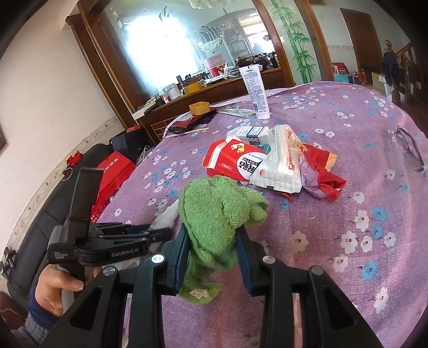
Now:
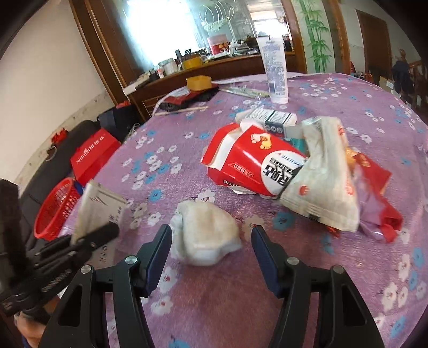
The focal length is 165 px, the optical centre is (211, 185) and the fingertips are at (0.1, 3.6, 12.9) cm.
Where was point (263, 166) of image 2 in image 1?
[238, 162]
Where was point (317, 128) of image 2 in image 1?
[274, 134]
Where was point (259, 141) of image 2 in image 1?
[236, 148]
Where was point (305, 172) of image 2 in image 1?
[264, 162]
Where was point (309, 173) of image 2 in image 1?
[266, 162]
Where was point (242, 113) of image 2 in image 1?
[231, 131]
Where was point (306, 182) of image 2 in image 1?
[264, 167]
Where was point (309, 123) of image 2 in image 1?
[270, 132]
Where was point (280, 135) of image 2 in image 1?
[257, 143]
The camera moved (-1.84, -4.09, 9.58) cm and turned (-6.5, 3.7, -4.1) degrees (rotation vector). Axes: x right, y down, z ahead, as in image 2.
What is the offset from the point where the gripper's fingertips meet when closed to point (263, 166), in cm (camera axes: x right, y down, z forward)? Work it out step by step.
In image 1: (238, 162)
Lens distortion: small
Without the rotation = (238, 162) rotated by (6.5, -3.7, 4.1) degrees = (230, 144)
Shift in x = 230 - 263 = -33 px
Pixels from centre = 230 - 211 = 19 px
Depth = (focal length * move right - pixels from centre * move ahead) / shift = (165 * (-1.84) - 19 * 9.58) / (-33) = (-303.6 - 182.02) / (-33) = -485.62 / (-33) = 14.7 cm
Right of the camera: about 4.8 cm
Down from the camera: about -1.7 cm
Offset = (right, down, depth) - fingertips = (4.8, -1.7, 14.7) - (0.1, 3.6, 12.9) = (4.7, -5.3, 1.8) cm
Between the fingers? no
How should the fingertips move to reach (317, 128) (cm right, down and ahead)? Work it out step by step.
In image 1: (274, 134)
Lens distortion: too large to triangulate
Estimated depth: about 13.6 cm
Right of the camera: about 10.9 cm
Down from the camera: about -5.8 cm
Offset = (right, down, depth) - fingertips = (10.9, -5.8, 13.6) - (0.1, 3.6, 12.9) = (10.8, -9.4, 0.7) cm
Between the fingers? no
